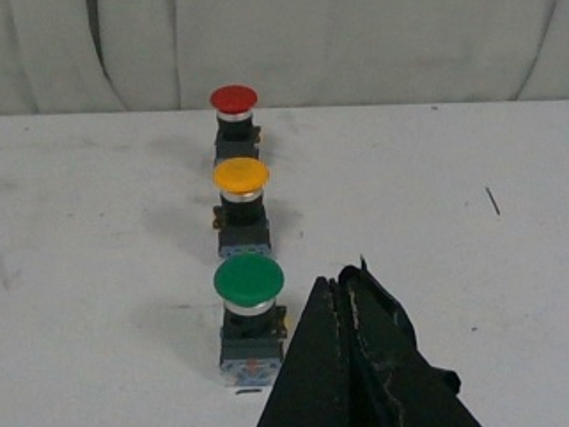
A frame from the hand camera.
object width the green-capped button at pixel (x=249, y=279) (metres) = 0.04
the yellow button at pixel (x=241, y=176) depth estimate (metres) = 0.47
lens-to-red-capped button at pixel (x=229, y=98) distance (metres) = 0.57
